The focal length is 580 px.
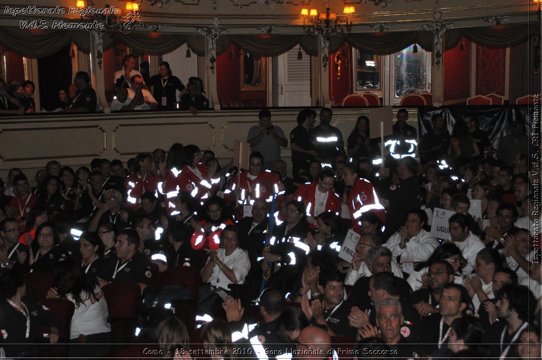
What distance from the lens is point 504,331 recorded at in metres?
4.14

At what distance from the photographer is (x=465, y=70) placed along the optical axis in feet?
58.1

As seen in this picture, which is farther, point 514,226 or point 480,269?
point 514,226

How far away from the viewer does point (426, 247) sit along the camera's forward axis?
622 centimetres

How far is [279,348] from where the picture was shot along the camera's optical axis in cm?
438

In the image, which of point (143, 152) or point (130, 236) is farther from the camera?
point (143, 152)

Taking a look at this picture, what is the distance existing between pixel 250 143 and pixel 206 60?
348 centimetres

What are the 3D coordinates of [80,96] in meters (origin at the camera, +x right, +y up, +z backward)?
(-3.90, 1.70, -11.91)

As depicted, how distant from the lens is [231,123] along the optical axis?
1320 centimetres

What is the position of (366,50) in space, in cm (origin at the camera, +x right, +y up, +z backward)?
(223, 303, -1362)

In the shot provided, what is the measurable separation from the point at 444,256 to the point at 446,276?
0.43 metres

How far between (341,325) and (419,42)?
10.2 meters

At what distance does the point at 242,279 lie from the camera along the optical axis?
6.37 metres

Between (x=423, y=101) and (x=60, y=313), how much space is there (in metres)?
13.3

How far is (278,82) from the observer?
666 inches

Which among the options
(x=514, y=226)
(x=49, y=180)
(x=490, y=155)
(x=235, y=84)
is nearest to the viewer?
(x=514, y=226)

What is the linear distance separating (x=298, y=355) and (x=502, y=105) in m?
10.2

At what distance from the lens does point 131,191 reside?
9.12 m

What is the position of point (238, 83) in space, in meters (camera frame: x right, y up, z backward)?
(-0.96, 2.89, -17.36)

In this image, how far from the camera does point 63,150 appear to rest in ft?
38.5

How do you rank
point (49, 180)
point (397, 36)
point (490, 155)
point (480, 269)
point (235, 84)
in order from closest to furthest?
1. point (480, 269)
2. point (49, 180)
3. point (490, 155)
4. point (397, 36)
5. point (235, 84)

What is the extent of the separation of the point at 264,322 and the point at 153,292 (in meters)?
1.22

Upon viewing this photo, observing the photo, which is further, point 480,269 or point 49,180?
point 49,180
